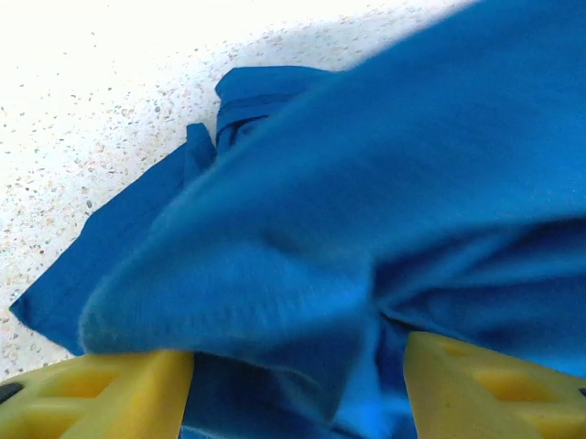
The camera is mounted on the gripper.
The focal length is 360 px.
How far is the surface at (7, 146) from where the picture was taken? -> 24.2cm
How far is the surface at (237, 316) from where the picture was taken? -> 7.6cm
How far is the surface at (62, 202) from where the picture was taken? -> 23.7cm
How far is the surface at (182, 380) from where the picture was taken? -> 8.7cm
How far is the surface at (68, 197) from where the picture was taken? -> 23.8cm
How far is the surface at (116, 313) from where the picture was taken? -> 7.5cm
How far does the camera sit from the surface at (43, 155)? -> 24.4cm
